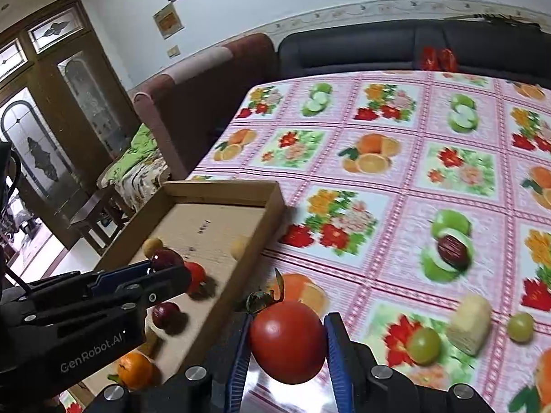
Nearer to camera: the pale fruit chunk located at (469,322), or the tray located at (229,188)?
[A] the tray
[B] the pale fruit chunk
[B]
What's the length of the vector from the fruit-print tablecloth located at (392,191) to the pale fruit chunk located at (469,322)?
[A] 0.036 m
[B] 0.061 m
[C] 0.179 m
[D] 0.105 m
[C]
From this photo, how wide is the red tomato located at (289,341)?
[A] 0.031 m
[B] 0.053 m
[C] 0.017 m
[A]
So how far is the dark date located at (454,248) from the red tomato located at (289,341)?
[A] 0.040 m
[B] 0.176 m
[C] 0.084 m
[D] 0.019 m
[B]
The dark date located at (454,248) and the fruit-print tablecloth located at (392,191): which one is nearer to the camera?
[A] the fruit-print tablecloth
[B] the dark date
[B]
